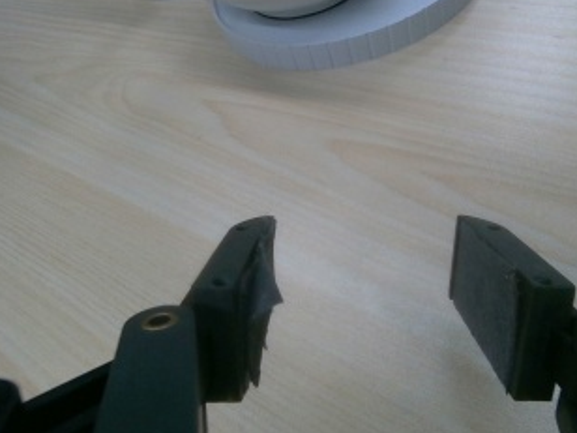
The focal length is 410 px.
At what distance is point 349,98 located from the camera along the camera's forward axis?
19.6 cm

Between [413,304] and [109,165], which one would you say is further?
[109,165]

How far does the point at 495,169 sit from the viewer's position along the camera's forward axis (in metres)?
0.15

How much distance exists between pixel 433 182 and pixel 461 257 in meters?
0.07

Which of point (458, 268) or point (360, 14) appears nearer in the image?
point (458, 268)

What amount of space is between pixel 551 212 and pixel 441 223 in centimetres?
3.8

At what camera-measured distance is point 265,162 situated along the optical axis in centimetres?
19.1

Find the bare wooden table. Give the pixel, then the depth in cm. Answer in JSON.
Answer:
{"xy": [538, 115], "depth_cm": 15.8}

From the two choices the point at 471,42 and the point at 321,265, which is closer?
the point at 321,265

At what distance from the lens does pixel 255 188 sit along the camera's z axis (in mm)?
184

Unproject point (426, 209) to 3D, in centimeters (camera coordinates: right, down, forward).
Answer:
(5.3, -0.3, 15.2)

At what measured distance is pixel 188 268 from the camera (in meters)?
0.17

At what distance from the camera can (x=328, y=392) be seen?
5.05 inches

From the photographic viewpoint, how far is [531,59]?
17.5cm

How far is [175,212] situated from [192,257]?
0.091 ft

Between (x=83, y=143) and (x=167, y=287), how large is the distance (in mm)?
122

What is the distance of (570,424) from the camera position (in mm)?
63

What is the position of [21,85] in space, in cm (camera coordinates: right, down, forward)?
(-18.6, -9.2, 30.3)
